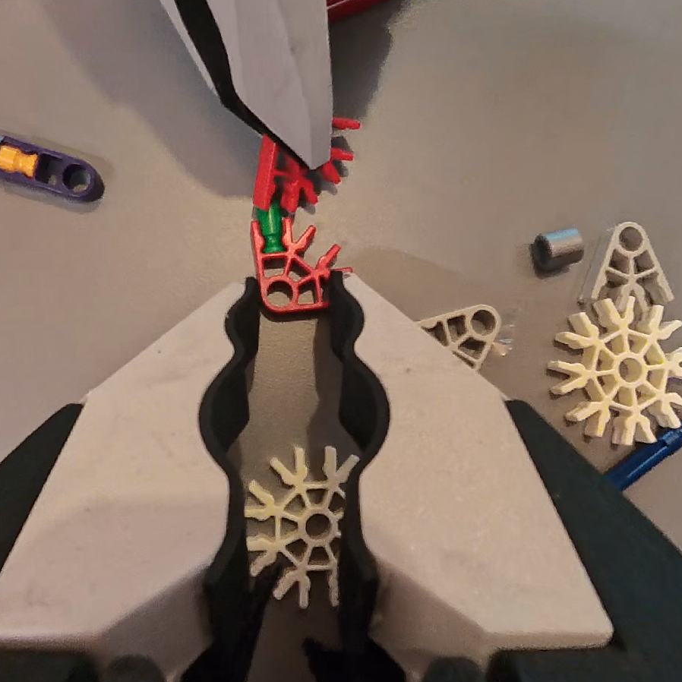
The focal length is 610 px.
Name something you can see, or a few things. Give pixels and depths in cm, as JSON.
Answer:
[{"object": "red connector", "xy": [292, 276], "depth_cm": 15.4}, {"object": "short green rod", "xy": [266, 222], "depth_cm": 15.0}]

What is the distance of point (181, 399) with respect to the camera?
93 millimetres

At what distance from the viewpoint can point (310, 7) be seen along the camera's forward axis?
11.1 cm

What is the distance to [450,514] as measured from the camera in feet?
0.253

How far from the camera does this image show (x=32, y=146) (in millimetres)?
141

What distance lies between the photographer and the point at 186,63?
15.7 cm

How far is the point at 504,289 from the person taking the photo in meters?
0.165

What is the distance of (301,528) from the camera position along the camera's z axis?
0.145 m

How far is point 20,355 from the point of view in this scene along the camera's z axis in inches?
5.66
